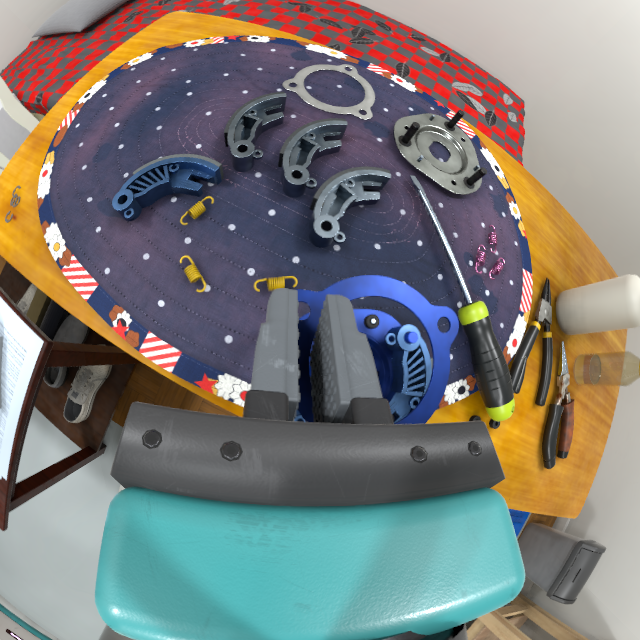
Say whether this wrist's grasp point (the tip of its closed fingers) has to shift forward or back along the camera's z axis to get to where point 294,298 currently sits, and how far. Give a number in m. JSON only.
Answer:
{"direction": "back", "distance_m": 0.018}

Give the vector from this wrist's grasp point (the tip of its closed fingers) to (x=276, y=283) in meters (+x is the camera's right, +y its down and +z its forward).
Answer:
(-0.024, -0.028, 0.076)

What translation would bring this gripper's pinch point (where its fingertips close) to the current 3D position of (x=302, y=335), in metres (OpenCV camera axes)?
(-0.001, 0.005, 0.008)

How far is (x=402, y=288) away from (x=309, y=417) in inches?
3.14

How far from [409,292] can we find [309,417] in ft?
0.266

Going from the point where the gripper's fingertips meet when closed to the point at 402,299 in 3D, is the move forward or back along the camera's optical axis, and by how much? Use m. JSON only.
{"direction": "forward", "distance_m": 0.019}

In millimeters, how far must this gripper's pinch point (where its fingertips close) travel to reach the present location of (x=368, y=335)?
96

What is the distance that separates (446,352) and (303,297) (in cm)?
8.3

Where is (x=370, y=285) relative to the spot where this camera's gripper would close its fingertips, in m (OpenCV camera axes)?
(0.032, -0.020, 0.017)

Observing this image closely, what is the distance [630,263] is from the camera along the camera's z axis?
1.165 m

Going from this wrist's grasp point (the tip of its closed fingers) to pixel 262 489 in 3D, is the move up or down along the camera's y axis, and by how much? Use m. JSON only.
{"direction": "down", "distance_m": 0.031}

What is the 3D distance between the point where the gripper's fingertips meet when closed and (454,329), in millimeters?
85

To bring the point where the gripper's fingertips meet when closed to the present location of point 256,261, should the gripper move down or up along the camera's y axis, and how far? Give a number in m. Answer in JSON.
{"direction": "up", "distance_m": 0.046}

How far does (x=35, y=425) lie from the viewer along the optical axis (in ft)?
2.394

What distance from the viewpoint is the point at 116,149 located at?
0.202 m

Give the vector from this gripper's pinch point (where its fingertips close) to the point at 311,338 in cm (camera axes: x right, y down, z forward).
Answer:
(0.3, 0.6, 0.9)

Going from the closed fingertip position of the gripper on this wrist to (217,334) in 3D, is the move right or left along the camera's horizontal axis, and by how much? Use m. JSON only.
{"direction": "left", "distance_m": 0.066}

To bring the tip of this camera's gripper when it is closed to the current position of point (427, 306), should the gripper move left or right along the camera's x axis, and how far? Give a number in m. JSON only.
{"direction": "right", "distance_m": 0.064}

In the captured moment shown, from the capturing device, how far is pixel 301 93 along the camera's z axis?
0.241 metres

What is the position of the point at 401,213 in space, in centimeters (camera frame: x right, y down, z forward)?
(7.1, -9.3, 24.5)
